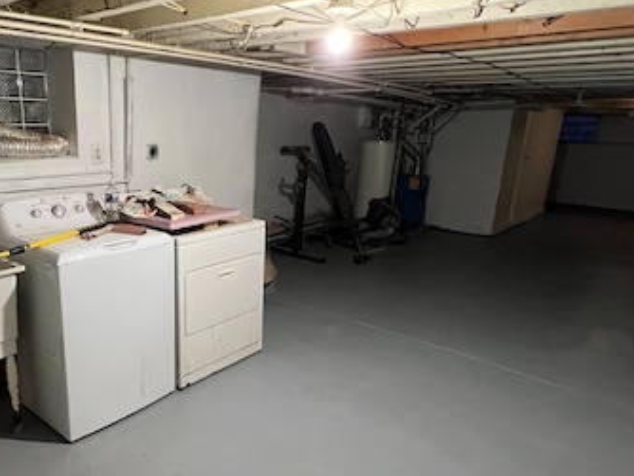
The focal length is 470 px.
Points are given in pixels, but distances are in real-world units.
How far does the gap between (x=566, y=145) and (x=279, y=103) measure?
7123mm

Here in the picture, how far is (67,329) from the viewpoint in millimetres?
1923

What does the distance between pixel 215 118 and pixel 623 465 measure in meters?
3.24

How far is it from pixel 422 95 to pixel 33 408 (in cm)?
534

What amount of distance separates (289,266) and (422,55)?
256 centimetres

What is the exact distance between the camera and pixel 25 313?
206 cm

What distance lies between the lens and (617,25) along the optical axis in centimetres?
265

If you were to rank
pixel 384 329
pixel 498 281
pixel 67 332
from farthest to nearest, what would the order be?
1. pixel 498 281
2. pixel 384 329
3. pixel 67 332

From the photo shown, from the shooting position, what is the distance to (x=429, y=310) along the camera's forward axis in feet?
14.1

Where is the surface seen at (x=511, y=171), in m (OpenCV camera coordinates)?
(2.60, -0.89, 7.44)

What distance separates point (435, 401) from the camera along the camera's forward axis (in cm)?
283

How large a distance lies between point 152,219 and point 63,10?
1.15 metres

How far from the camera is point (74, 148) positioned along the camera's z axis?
2677 mm

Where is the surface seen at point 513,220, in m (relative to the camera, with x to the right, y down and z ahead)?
(2.87, -0.21, 8.09)

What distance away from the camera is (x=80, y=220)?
2.57 metres

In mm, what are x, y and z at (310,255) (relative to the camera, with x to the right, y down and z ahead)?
(-152, 225, 5647)

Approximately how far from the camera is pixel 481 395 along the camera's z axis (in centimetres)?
295

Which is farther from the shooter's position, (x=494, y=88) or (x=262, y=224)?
(x=494, y=88)

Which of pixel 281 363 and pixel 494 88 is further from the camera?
pixel 494 88

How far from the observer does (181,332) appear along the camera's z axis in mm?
2530

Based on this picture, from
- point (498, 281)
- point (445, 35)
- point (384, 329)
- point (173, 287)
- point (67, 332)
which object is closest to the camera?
point (67, 332)

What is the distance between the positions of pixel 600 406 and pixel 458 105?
493cm

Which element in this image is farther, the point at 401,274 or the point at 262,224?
the point at 401,274
